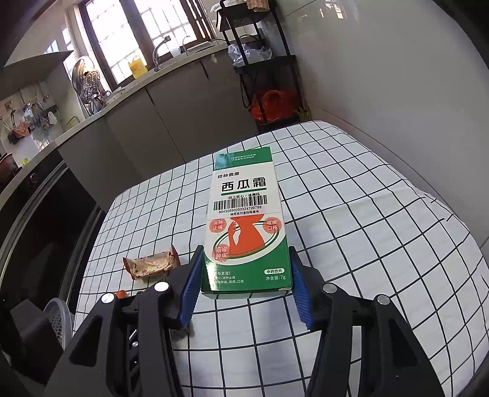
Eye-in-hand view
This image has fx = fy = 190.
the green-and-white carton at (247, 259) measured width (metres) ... 0.050
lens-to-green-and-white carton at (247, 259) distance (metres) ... 0.104
